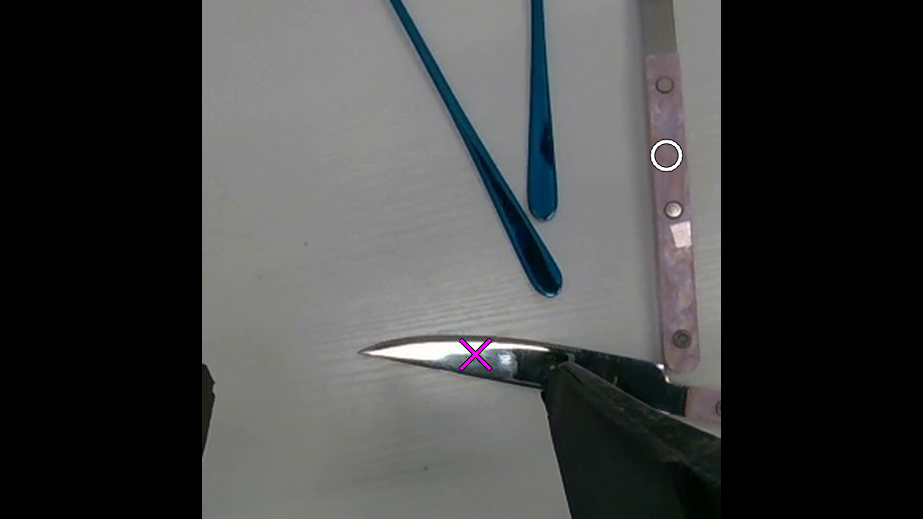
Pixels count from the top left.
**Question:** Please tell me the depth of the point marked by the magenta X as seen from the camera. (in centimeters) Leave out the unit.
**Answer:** 23.7

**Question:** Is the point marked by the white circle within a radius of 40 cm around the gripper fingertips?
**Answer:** yes

